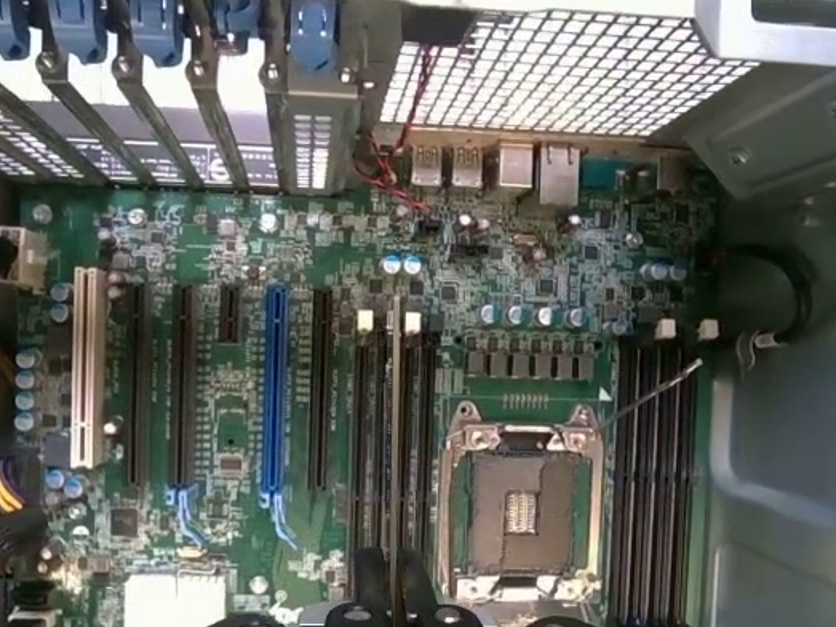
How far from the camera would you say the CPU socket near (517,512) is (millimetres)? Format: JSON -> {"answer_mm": 293}
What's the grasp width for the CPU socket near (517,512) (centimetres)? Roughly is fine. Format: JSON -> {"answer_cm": 8}
